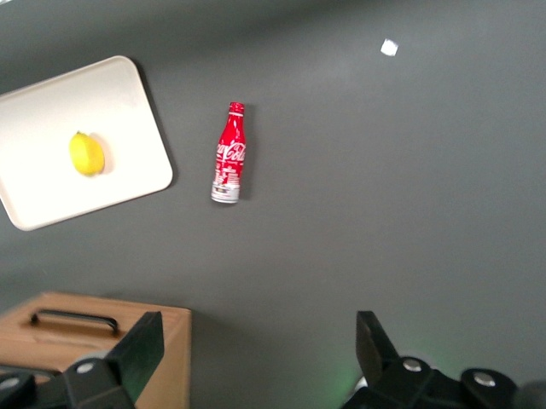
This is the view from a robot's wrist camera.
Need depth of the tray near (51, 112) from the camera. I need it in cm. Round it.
64

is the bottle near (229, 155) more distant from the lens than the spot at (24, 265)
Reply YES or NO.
NO

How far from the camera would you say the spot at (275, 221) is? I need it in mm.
656

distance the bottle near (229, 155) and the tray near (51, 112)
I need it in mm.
374

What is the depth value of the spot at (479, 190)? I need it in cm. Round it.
62

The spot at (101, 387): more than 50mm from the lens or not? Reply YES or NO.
YES

